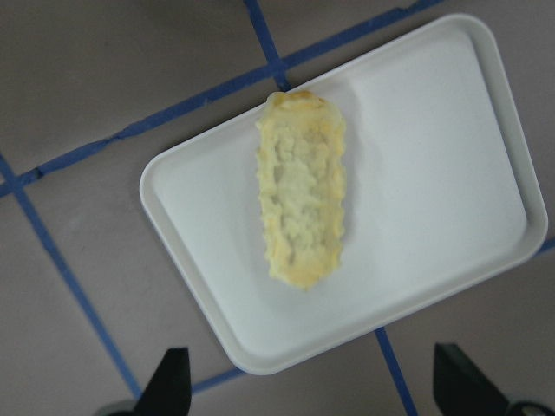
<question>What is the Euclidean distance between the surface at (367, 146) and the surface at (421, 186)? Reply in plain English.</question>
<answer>Estimated: 60 mm.</answer>
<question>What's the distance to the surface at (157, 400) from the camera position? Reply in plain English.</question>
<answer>The depth is 111 mm.</answer>
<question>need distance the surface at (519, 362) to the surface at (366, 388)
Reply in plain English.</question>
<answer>About 154 mm apart.</answer>
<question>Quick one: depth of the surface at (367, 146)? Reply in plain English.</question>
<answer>Its depth is about 337 mm.</answer>
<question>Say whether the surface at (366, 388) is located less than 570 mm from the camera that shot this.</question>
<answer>Yes</answer>
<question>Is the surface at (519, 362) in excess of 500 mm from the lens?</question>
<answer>No</answer>
